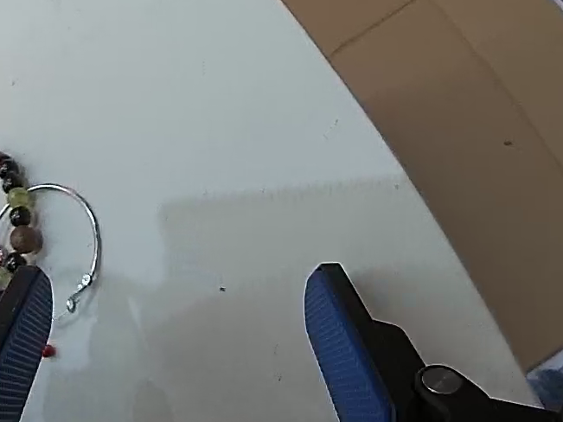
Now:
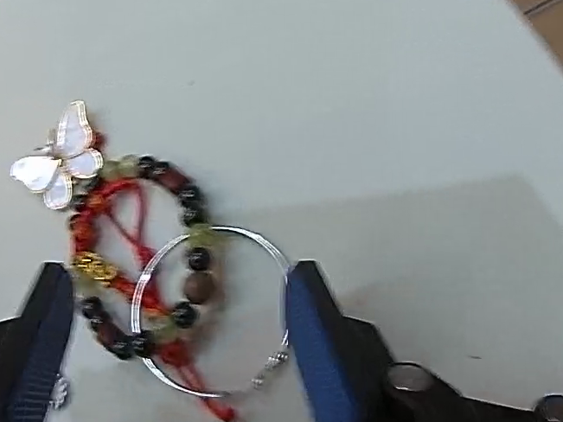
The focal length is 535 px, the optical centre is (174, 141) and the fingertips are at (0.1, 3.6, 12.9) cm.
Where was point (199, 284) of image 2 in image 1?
[24, 236]
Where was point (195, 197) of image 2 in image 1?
[9, 169]
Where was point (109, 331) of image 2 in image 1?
out of view
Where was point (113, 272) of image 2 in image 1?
out of view
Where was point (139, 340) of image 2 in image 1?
out of view
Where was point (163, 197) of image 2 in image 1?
out of view
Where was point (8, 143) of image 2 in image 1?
out of view
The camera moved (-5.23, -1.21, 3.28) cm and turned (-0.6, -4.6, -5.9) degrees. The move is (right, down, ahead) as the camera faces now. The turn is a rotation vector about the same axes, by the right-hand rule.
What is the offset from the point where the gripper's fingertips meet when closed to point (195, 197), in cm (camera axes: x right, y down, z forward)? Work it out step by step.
Same point in image 1: (9, 169)
Lens distortion: small
With the camera's turn undone = (9, 169) rotated by (0.6, 4.6, 5.9) degrees = (53, 148)
Parallax in x = 53 - 195 = -142 px
Pixels from centre = 53 - 174 = -121 px
Depth = (focal length * move right - pixels from centre * move ahead) / parallax = (535 * (-5.23) - (-121) * 3.28) / (-142) = (-2798.05 - (-396.88)) / (-142) = -2401.17 / (-142) = 16.9 cm
Right of the camera = (x - centre x) * depth / focal length = (195 - 174) * 16.9 / 535 = 0.7 cm
Down from the camera = (y - centre y) * depth / focal length = (197 - 141) * 16.9 / 535 = 1.8 cm
Offset = (right, down, depth) - fingertips = (0.7, 1.8, 16.9) - (0.1, 3.6, 12.9) = (0.6, -1.8, 4.0) cm
Between the fingers? no
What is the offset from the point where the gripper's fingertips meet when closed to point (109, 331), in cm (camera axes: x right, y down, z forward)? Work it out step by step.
Same point in image 1: out of view, so can't triangulate
Depth by eye: about 15.8 cm
Right of the camera: about -2.0 cm
Down from the camera: about 5.9 cm
Offset = (right, down, depth) - fingertips = (-2.0, 5.9, 15.8) - (0.1, 3.6, 12.9) = (-2.1, 2.3, 2.9) cm
Between the fingers? no
